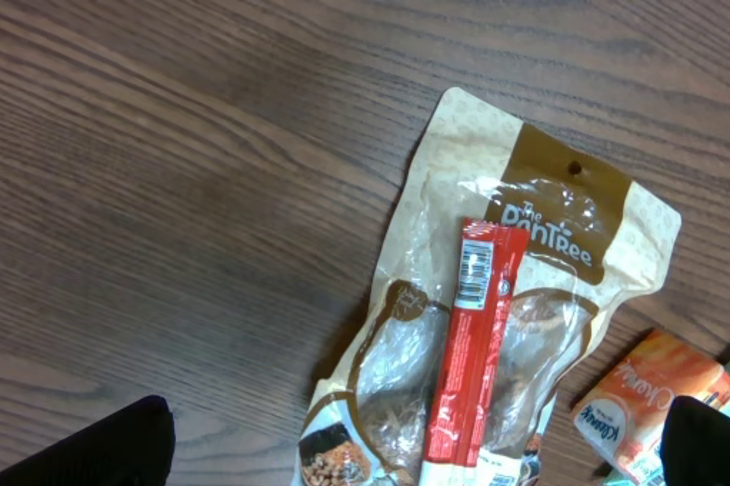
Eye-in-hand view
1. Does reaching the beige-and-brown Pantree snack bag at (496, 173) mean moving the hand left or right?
right
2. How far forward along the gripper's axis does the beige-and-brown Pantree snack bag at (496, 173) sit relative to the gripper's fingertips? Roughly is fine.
I'd say 15 cm.
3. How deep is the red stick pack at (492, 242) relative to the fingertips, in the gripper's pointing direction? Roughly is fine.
I'd say 13 cm.
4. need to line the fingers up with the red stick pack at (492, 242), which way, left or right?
My answer: right.
